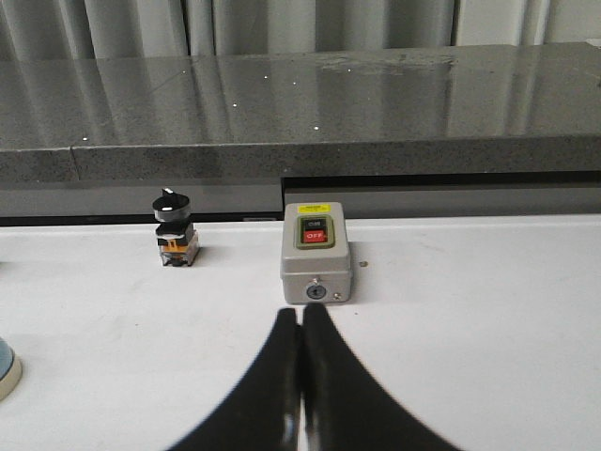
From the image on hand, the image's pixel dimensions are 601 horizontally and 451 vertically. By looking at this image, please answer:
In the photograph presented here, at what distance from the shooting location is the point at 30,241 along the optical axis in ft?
1.70

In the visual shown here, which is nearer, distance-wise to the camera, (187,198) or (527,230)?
(187,198)

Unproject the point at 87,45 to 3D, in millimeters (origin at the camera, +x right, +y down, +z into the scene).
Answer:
(-470, -379, 1046)

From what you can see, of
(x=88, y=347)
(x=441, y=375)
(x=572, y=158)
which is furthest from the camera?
(x=572, y=158)

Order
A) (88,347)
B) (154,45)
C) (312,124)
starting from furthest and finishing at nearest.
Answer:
(154,45)
(312,124)
(88,347)

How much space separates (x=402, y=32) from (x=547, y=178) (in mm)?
634

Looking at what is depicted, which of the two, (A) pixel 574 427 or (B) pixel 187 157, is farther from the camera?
(B) pixel 187 157

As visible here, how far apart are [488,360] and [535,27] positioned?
34.66 inches

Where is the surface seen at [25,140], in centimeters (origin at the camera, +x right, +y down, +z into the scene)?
(-30.7, -8.4, 52.8)

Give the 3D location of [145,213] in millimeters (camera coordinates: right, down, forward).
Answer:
(-180, -1, 548)

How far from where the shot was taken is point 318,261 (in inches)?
14.84

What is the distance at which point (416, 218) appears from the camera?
1.736 feet

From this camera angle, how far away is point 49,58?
3.551 feet

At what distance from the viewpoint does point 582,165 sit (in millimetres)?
479

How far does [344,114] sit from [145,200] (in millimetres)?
261

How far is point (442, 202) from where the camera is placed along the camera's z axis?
0.53 meters

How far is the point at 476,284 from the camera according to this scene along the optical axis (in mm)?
416

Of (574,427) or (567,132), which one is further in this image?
(567,132)

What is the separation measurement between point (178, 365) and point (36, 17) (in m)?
1.01

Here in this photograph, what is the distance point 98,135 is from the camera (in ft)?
1.74

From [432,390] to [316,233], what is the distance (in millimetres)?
154

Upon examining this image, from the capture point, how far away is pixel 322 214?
1.418 feet

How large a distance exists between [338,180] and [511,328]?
0.803 ft
